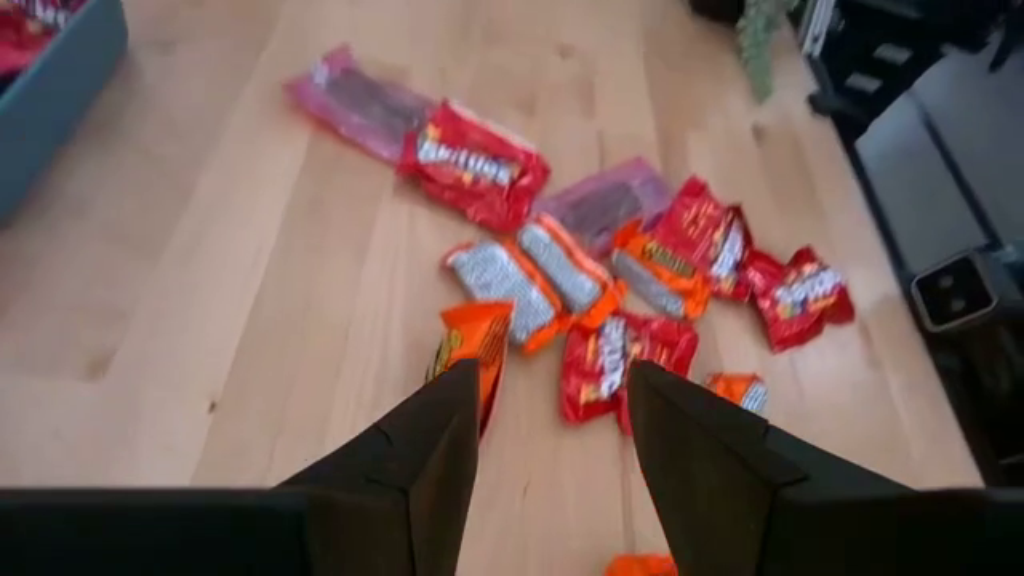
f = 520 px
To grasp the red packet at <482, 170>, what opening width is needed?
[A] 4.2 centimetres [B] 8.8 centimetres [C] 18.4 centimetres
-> B
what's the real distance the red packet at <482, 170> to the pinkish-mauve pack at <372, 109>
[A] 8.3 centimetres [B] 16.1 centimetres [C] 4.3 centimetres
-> A
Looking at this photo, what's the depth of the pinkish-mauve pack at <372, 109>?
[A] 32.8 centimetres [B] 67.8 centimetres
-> A
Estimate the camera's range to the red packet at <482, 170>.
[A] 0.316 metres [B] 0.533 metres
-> A
